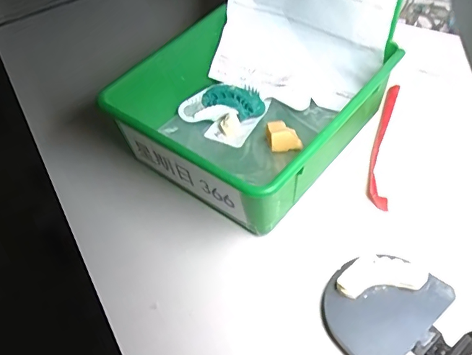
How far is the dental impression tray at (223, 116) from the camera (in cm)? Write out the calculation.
Edge pixels: (182, 102), (242, 145)
True size ≈ 6.0 cm
Size in pixels = √((242 - 182)² + (145 - 102)²) = 74 px
Focal length ≈ 470 px
Depth = focal length · true size / size in pixels = 470 · 6.0 / 74 = 38.1 cm
